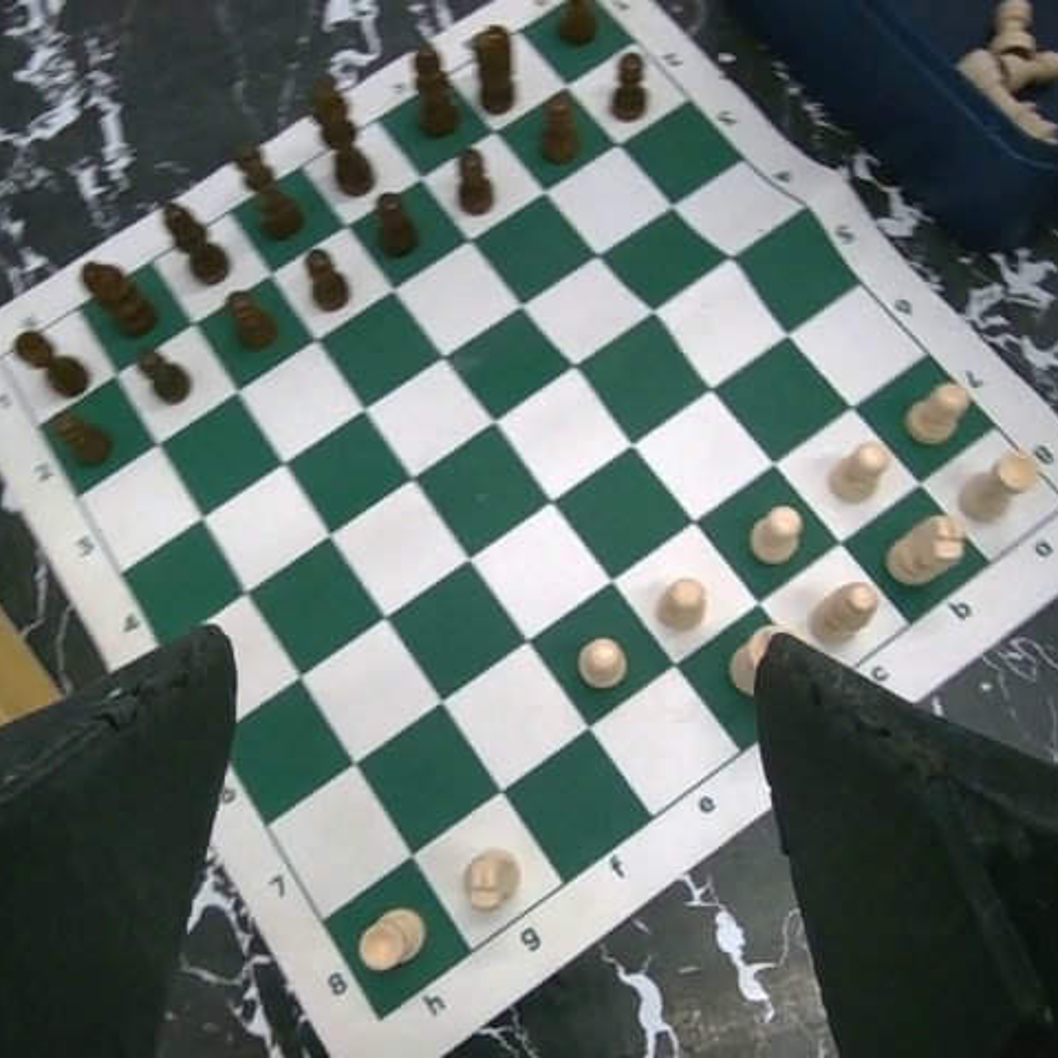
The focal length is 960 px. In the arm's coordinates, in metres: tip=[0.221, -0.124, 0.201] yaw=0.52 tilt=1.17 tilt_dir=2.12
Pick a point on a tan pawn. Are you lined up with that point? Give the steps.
Tan pawn: pixel (397, 935)
Going straight down, the gripper lands at: (538, 747)
Offset right in the picture: about -0.043 m
Offset up in the picture: about -0.059 m
Picture right, in the arm's axes = (cos(yaw), sin(yaw)) = (cos(0.52), sin(0.52)) = (0.868, 0.497)
Picture up, in the arm's axes = (-sin(yaw), cos(yaw)) = (-0.497, 0.868)
Move = offset right * picture right + offset up * picture up = -0.043 * (0.868, 0.497) + (-0.059) * (-0.497, 0.868) = (-0.008, -0.073) m
New position = tip + move = (0.221, -0.124) + (-0.008, -0.073) = (0.213, -0.197) m
Length of the move = sqrt((-0.008)^2 + (-0.073)^2) = 0.073 m
Lined up (within 0.02 m)? 0.073 >= 0.02, so no
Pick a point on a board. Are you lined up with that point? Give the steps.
Board: pixel (430, 486)
Going straight down, the gripper lands at: (538, 747)
Offset right in the picture: about -0.040 m
Offset up in the picture: about 0.095 m
Picture right, in the arm's axes = (cos(yaw), sin(yaw)) = (cos(0.52), sin(0.52)) = (0.868, 0.497)
Picture up, in the arm's axes = (-sin(yaw), cos(yaw)) = (-0.497, 0.868)
Move = offset right * picture right + offset up * picture up = -0.040 * (0.868, 0.497) + 0.095 * (-0.497, 0.868) = (-0.082, 0.063) m
New position = tip + move = (0.221, -0.124) + (-0.082, 0.063) = (0.139, -0.061) m
Length of the move = sqrt((-0.082)^2 + 0.063^2) = 0.103 m
Lined up (within 0.02 m)? 0.103 >= 0.02, so no
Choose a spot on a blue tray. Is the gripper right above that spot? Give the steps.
Blue tray: pixel (891, 104)
Going straight down, the gripper lands at: (538, 747)
Offset right in the picture: about 0.135 m
Offset up in the picture: about 0.232 m
Picture right, in the arm's axes = (cos(yaw), sin(yaw)) = (cos(0.52), sin(0.52)) = (0.868, 0.497)
Picture up, in the arm's axes = (-sin(yaw), cos(yaw)) = (-0.497, 0.868)
Move = offset right * picture right + offset up * picture up = 0.135 * (0.868, 0.497) + 0.232 * (-0.497, 0.868) = (0.002, 0.268) m
New position = tip + move = (0.221, -0.124) + (0.002, 0.268) = (0.223, 0.144) m
Length of the move = sqrt(0.002^2 + 0.268^2) = 0.268 m
Lined up (within 0.02 m)? 0.268 >= 0.02, so no
